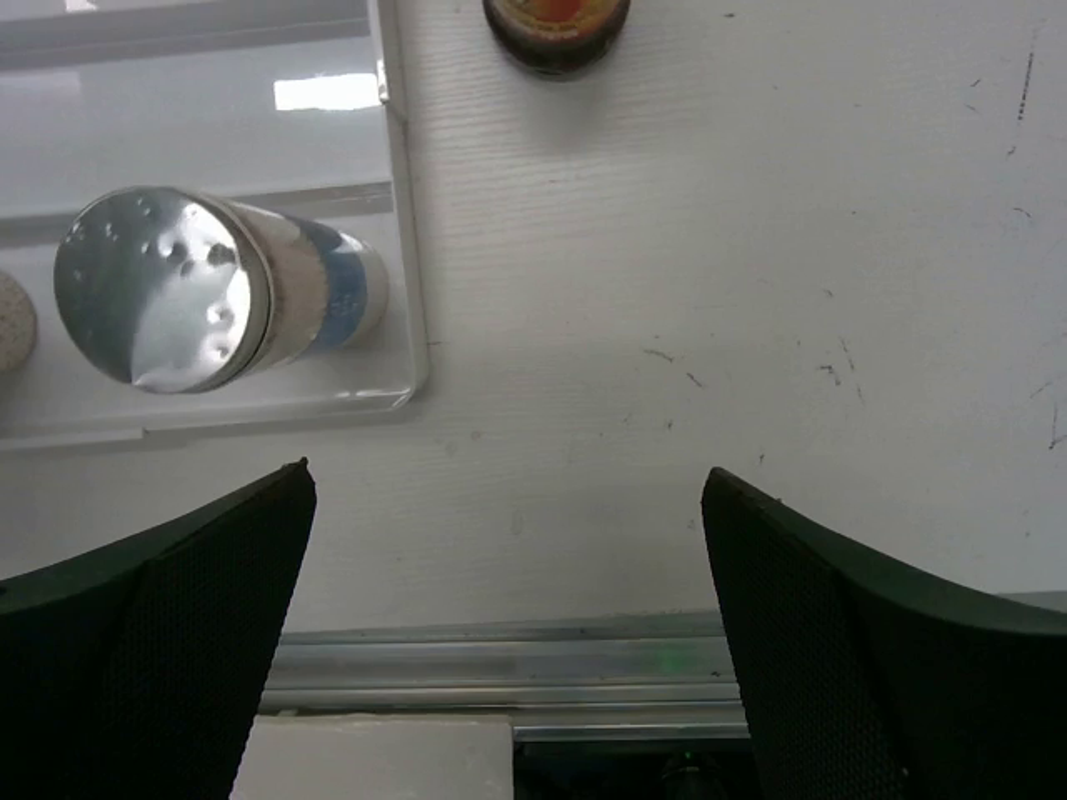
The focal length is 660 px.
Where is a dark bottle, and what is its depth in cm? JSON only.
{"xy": [554, 37], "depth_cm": 26.5}
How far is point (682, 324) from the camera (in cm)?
32.9
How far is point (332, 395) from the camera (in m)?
0.34
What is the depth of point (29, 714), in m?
0.07
